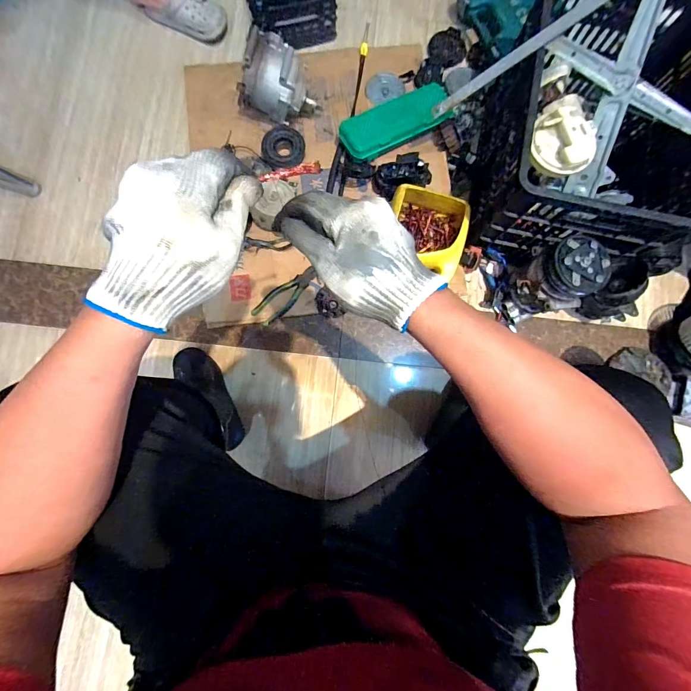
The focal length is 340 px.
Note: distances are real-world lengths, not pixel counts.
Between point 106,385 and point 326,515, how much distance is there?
307mm

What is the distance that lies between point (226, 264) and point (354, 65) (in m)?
0.937

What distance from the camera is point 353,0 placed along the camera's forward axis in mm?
949

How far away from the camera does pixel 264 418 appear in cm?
78.3

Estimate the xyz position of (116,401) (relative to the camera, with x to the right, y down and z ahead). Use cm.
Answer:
(-15.9, 3.9, 23.7)

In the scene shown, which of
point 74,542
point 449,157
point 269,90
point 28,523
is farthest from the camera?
point 449,157

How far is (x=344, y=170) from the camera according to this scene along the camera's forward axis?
84.8cm

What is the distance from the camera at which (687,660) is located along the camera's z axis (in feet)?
0.543

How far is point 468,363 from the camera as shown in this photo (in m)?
0.256

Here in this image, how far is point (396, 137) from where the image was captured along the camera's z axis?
814 mm

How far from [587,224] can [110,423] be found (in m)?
0.766

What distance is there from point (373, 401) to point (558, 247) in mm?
485

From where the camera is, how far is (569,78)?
0.827 metres

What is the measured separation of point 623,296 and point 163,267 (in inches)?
32.75

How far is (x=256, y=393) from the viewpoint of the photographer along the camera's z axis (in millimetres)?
787

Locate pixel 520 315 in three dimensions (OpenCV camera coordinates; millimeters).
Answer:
(401, -69, 782)

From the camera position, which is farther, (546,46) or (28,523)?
(546,46)

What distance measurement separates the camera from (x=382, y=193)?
82.2 centimetres

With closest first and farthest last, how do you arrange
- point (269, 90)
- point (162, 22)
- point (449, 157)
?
point (269, 90) < point (449, 157) < point (162, 22)

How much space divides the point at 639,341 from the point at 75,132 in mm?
1522

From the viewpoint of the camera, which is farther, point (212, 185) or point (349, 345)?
point (349, 345)

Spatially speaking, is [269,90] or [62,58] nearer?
[269,90]

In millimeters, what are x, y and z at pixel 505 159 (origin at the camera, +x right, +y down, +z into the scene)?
(320, -372, 682)
